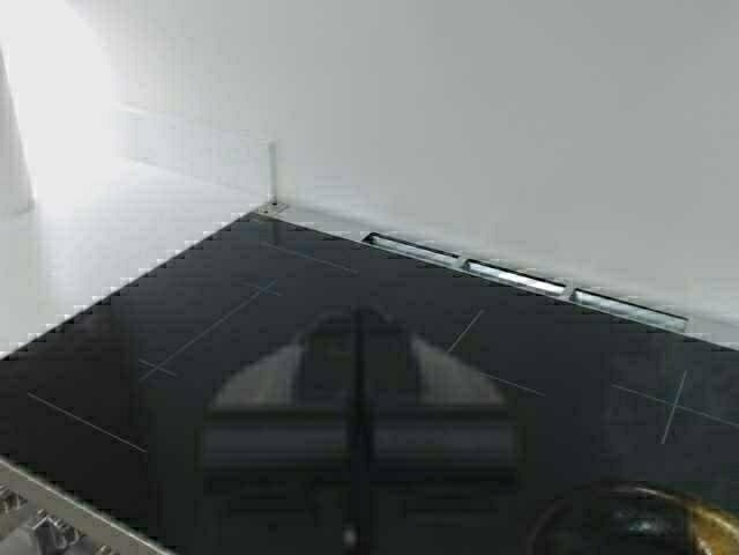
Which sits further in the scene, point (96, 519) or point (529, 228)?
point (529, 228)

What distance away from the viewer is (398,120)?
0.94 metres

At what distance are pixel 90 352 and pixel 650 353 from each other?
0.57 m

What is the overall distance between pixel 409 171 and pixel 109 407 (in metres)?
0.47

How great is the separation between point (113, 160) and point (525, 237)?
2.161ft

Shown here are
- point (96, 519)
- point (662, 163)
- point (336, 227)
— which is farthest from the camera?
point (336, 227)

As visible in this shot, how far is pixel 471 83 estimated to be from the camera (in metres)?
0.87

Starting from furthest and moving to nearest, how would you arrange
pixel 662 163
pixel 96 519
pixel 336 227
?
pixel 336 227 > pixel 662 163 > pixel 96 519

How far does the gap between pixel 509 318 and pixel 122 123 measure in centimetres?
66.8

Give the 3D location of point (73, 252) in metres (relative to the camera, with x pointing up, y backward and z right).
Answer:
(0.058, -0.945, -0.368)

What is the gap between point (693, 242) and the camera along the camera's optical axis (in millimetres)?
839

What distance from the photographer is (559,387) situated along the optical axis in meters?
0.75

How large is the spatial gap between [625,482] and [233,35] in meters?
0.72

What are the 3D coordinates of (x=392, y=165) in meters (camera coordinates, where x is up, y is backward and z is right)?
(0.169, -0.970, 0.025)

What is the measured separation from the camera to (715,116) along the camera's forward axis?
0.77 meters

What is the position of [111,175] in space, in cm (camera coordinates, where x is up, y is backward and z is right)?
(18.7, -114.8, -38.9)

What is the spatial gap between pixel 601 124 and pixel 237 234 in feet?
1.53

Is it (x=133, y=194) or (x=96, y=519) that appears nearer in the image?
(x=96, y=519)

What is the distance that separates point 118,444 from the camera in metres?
0.65

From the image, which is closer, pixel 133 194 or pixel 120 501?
pixel 120 501

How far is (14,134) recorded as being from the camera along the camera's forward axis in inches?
38.94

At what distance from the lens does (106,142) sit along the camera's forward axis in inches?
46.70

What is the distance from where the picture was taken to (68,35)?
1122 mm
